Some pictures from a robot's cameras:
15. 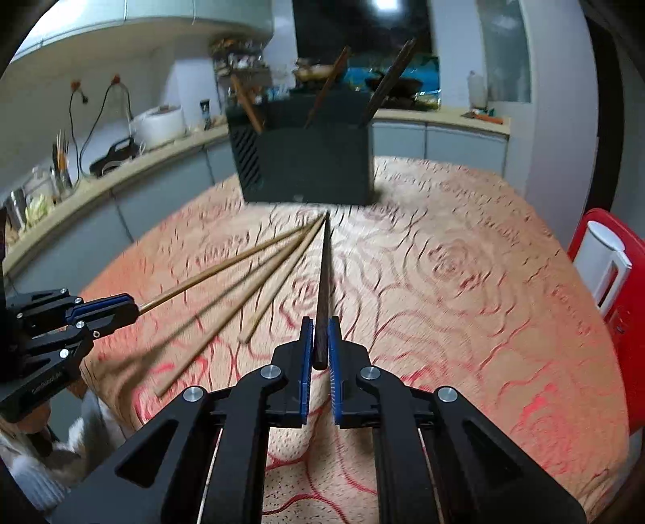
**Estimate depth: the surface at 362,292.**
~20.6 cm

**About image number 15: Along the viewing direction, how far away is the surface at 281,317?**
~19.2 cm

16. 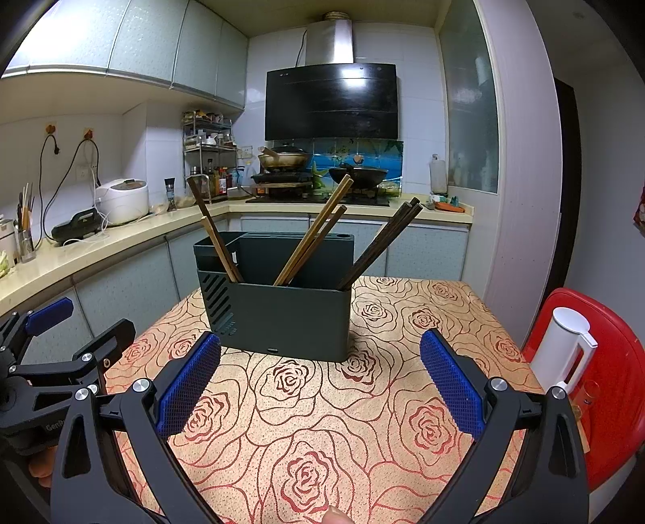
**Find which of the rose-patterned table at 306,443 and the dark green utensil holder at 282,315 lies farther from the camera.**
the dark green utensil holder

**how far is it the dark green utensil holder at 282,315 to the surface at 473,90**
~125.1 cm

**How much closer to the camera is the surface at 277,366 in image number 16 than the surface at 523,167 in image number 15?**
30.8 cm

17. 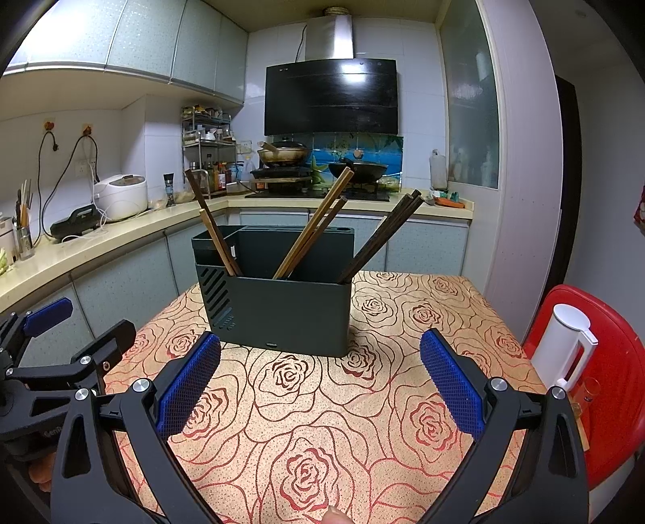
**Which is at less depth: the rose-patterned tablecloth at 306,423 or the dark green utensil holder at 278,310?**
the rose-patterned tablecloth

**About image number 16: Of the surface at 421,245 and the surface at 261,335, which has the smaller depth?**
the surface at 261,335

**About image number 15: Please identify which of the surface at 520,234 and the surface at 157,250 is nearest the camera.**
the surface at 520,234

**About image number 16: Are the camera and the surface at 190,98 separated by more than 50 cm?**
yes

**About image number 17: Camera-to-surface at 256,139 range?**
~156.9 cm

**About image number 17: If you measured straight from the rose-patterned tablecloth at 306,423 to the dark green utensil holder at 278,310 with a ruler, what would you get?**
~14.4 cm

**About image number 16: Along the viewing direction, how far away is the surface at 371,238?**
~109.9 cm

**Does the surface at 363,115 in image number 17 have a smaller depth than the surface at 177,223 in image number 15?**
no

